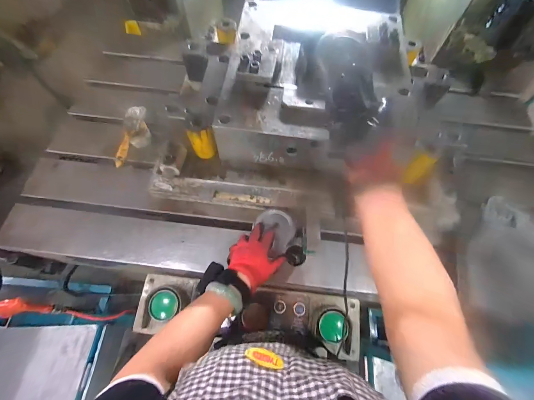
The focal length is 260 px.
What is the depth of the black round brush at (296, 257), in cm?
66.9
